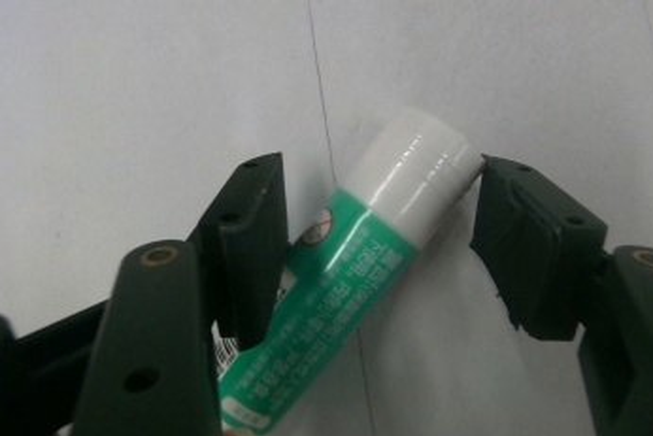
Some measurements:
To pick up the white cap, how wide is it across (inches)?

around 0.9 inches

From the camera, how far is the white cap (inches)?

around 3.5 inches

